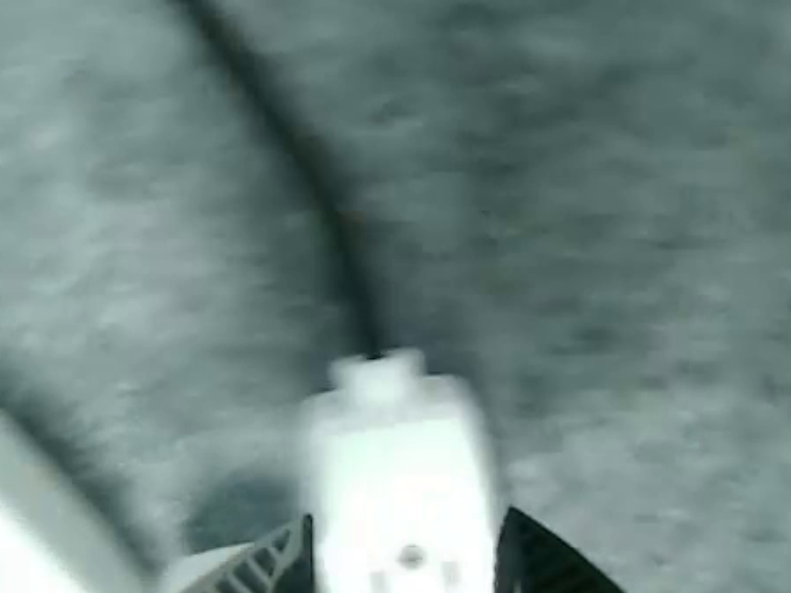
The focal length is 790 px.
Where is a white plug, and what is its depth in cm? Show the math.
Pixel: (397, 460)
Opposite edges: (316, 526), (495, 501)
Apparent span = √((495 − 316)² + (526 − 501)²) = 181 px
True span ≈ 3.0 cm
Depth = focal length × true span / apparent span = 790 × 3.0 / 181 = 13.1 cm
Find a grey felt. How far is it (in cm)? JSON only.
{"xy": [658, 206], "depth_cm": 13.0}
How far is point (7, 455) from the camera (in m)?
0.135
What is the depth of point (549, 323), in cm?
13.8
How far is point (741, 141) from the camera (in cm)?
12.7
